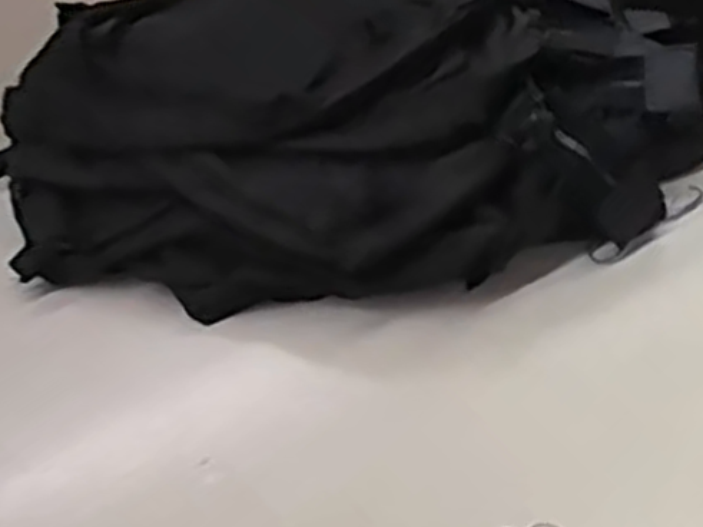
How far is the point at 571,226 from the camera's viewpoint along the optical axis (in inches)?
18.84

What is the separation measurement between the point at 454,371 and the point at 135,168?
0.590ft

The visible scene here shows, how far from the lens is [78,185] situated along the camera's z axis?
509 mm

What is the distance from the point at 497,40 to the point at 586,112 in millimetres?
56

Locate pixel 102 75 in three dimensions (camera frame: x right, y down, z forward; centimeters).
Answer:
(-11.8, -9.0, 52.3)

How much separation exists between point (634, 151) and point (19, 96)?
303mm

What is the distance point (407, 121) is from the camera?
473 millimetres

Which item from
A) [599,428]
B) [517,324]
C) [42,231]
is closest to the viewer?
[599,428]

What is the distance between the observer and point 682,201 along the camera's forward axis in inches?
19.97

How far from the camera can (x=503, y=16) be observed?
0.511 m

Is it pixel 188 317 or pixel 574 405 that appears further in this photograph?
pixel 188 317

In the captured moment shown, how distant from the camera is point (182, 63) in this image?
1.749 ft

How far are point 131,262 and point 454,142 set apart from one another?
158mm

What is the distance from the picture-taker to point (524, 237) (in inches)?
18.57

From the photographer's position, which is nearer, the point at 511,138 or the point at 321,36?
the point at 511,138

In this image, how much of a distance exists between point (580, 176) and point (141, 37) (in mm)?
241

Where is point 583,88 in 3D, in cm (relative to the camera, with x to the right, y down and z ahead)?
(11.2, -8.5, 48.7)

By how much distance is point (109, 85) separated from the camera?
0.519 metres

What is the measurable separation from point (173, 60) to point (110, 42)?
0.118 ft

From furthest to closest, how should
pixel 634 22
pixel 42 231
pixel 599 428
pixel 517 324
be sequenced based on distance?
pixel 634 22 > pixel 42 231 > pixel 517 324 > pixel 599 428

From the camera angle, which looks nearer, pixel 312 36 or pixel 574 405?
pixel 574 405

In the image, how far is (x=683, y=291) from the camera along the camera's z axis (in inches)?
18.20

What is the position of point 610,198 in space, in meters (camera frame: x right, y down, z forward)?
(0.124, -0.032, 0.479)
